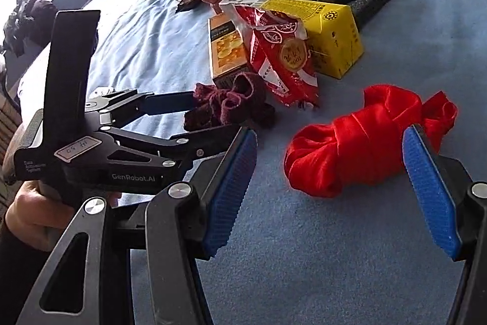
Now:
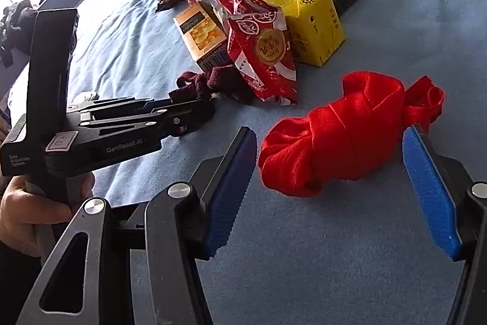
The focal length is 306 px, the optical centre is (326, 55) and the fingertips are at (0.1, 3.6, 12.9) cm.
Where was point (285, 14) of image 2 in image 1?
[306, 27]
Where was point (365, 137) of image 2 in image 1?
[385, 145]
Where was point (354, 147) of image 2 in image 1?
[374, 154]
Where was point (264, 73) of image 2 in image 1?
[288, 79]
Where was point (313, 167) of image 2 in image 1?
[337, 171]
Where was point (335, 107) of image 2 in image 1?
[358, 117]
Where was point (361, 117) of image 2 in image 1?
[381, 126]
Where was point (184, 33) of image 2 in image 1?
[210, 40]
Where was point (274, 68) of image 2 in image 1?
[297, 74]
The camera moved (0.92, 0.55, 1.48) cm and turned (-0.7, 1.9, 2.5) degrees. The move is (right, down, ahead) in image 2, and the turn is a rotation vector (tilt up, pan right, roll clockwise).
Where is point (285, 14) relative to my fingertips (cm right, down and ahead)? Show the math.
In image 1: (306, 27)
Lens distortion: small
Without the rotation = (306, 27) rotated by (0.7, -1.9, -2.5) degrees = (294, 24)
Shift in y = 24 - 14 = 10 px
Pixels from centre = 24 - 55 = -31 px
Depth = (focal length · move down - pixels from centre · move ahead) / shift = (306 · 0.55 - (-31) · 1.48) / 10 = (168.3 - (-45.88)) / 10 = 214.18 / 10 = 21.4 cm
Right of the camera = (x - centre x) · depth / focal length = (285 - 326) · 21.4 / 306 = -2.9 cm
Down from the camera = (y - centre y) · depth / focal length = (14 - 55) · 21.4 / 306 = -2.9 cm
Offset = (right, down, depth) - fingertips = (-2.9, -2.9, 21.4) - (0.1, 3.6, 12.9) = (-3.0, -6.5, 8.5) cm
Between the fingers? no
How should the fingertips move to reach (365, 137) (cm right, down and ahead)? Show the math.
In image 1: (385, 145)
Lens distortion: too large to triangulate
Depth ≈ 14.4 cm
Right of the camera ≈ 1.9 cm
Down from the camera ≈ 4.0 cm
Offset = (right, down, depth) - fingertips = (1.9, 4.0, 14.4) - (0.1, 3.6, 12.9) = (1.8, 0.4, 1.5) cm
Between the fingers? maybe
